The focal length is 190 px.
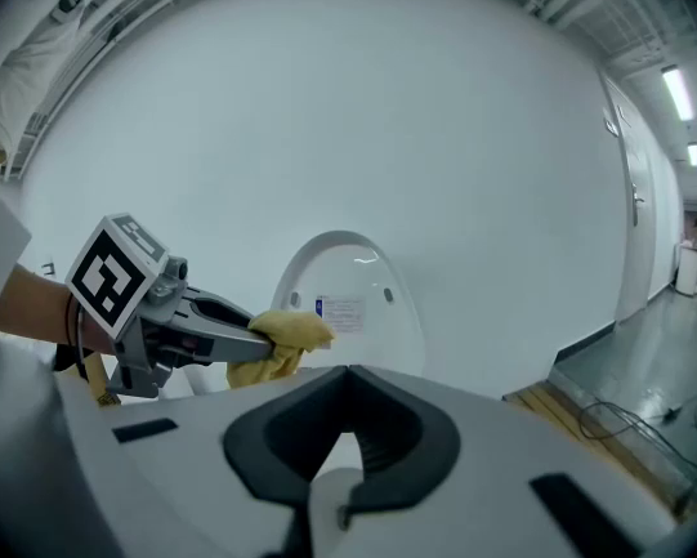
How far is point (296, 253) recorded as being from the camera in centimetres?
50.7

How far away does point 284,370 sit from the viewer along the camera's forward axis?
209 mm

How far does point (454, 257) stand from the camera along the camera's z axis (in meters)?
0.598

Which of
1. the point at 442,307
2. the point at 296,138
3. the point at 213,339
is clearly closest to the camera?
the point at 213,339

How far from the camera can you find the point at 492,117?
1.627 ft

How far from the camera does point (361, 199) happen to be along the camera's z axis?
55.8 cm

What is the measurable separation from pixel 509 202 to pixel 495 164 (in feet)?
0.492

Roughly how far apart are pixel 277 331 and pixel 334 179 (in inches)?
19.89

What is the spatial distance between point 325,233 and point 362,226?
0.418ft

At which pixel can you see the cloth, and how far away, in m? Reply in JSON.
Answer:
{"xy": [287, 330], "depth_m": 0.187}

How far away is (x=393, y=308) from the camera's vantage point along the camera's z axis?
0.534m

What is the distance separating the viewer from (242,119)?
491 millimetres

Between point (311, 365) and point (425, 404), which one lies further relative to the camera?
point (311, 365)

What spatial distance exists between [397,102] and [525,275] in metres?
0.795

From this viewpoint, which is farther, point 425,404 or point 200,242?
point 200,242

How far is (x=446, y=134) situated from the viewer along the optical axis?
0.517 meters

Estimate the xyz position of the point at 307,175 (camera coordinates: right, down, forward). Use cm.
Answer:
(-12.6, -31.5, 54.1)

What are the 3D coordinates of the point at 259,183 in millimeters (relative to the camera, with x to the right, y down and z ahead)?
(-280, -300, 539)
